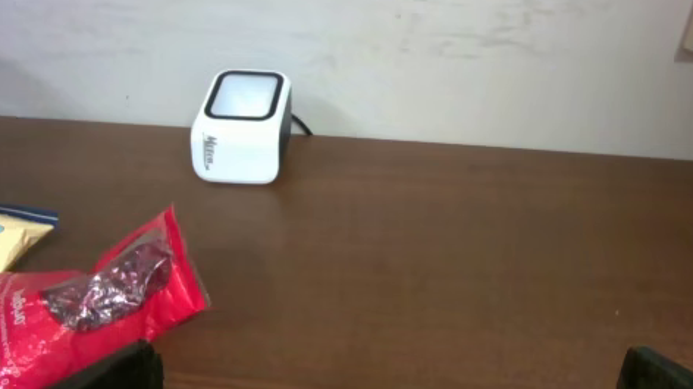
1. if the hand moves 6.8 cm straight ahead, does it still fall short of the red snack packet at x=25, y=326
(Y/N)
Y
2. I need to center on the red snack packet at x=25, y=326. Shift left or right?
left
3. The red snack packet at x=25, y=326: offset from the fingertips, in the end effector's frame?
left 20.9 cm; down 11.1 cm; forward 14.1 cm
